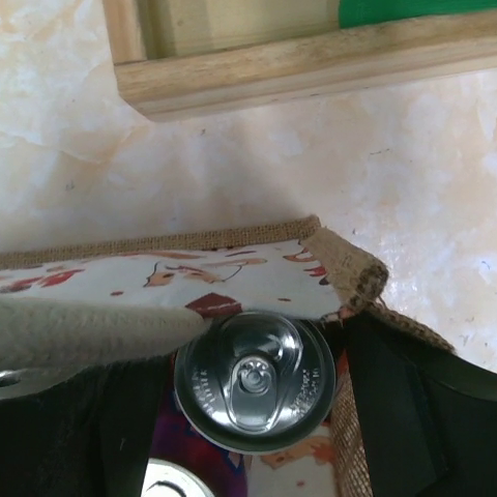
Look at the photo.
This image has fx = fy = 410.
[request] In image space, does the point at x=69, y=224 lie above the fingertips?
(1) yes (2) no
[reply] 1
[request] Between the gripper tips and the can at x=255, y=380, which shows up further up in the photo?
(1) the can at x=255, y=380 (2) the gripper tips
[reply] 2
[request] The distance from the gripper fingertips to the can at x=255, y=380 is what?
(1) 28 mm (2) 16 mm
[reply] 1
